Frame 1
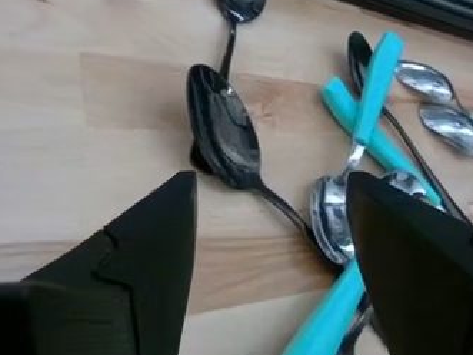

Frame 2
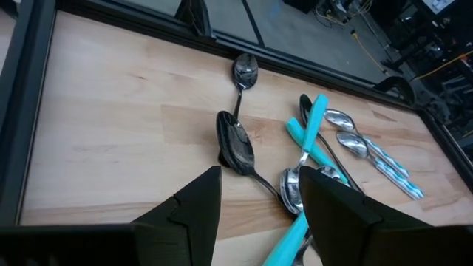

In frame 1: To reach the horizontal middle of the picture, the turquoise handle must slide left.
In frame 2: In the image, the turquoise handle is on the right.
